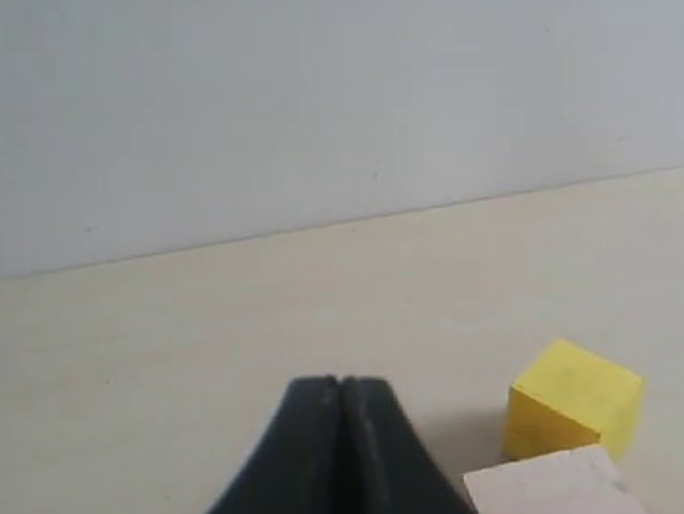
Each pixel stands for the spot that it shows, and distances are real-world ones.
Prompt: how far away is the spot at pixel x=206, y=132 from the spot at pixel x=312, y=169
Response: Roughly 0.101 m

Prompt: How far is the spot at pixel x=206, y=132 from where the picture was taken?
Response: Roughly 0.706 m

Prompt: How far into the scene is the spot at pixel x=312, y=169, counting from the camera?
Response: Roughly 0.754 m

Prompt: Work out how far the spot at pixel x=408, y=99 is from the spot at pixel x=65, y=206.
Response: Roughly 0.301 m

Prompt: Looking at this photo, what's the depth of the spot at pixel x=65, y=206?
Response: Roughly 0.710 m

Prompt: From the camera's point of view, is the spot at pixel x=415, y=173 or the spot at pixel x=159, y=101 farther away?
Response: The spot at pixel x=415, y=173

